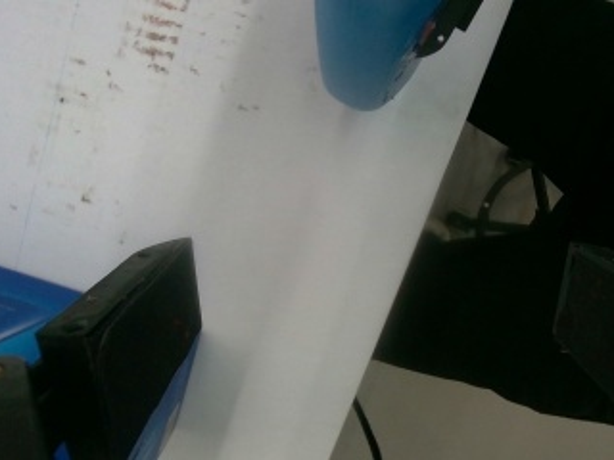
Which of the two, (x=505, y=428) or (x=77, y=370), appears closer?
(x=77, y=370)

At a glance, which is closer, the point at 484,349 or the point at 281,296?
the point at 281,296

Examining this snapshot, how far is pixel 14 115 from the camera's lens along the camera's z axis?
1.089ft

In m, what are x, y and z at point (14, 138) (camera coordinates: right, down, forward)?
(-0.225, -0.070, 0.335)

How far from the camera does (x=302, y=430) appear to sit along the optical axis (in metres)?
0.391

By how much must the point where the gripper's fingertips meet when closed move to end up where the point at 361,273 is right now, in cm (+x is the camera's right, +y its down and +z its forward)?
(3.3, 3.1, 26.0)

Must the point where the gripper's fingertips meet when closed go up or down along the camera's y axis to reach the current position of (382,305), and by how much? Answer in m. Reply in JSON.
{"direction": "down", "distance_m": 0.061}

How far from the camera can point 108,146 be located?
0.336 m

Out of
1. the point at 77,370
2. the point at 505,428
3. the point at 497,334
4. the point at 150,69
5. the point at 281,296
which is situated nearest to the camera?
the point at 77,370

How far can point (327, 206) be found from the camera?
1.196 feet

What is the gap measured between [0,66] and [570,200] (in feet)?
1.825

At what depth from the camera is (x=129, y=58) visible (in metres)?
0.325

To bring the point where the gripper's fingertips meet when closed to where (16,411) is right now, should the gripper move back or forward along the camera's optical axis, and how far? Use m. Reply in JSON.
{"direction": "back", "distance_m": 0.057}

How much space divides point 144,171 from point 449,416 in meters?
1.192

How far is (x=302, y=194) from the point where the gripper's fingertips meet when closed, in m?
0.253

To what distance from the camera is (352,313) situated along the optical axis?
377mm

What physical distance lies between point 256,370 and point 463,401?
1.037 m

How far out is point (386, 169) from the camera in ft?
1.181

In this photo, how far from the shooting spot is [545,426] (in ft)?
3.983

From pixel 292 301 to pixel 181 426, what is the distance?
0.153m

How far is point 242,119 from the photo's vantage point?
1.123ft

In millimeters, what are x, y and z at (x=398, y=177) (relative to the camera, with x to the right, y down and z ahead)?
(80, -46, 361)

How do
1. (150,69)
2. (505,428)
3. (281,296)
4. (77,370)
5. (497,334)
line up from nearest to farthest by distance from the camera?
1. (77,370)
2. (150,69)
3. (281,296)
4. (497,334)
5. (505,428)

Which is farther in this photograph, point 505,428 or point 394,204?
point 505,428

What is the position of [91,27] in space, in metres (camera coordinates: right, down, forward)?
(-0.161, -0.152, 0.322)

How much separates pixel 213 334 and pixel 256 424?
0.097 meters

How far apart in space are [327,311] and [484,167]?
93.2 cm
